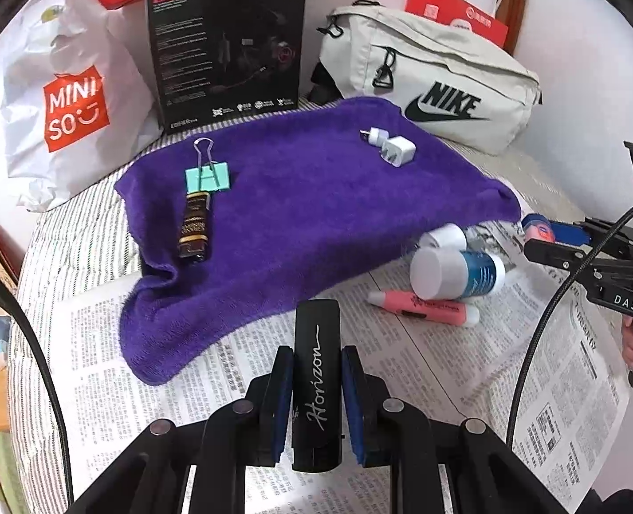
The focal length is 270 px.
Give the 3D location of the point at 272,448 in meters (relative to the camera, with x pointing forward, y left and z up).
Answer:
(0.060, 0.012, -0.052)

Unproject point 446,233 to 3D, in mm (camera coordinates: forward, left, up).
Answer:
(200, -103, 20)

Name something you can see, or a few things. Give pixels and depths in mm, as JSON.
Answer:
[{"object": "mint green binder clip", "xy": [208, 176], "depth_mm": 240}, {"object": "pink marker", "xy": [422, 308], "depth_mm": 175}]

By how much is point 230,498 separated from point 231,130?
31.1 centimetres

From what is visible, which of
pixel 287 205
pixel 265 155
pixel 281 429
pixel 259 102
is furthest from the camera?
pixel 259 102

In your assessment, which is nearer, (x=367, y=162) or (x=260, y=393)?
(x=260, y=393)

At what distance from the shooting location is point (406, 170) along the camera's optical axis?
0.29 metres

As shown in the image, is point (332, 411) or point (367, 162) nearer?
point (332, 411)

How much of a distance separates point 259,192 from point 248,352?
5.85 inches

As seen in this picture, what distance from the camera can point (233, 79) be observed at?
314 mm

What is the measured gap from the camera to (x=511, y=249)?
0.24m

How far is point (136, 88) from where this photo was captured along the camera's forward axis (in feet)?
0.78

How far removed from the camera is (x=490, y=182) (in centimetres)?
24.2

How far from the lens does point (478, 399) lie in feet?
0.46

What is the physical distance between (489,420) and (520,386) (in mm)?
40

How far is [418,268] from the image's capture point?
0.572 feet

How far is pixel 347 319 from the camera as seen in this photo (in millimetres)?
180

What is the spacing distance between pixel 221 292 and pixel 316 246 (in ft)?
0.21
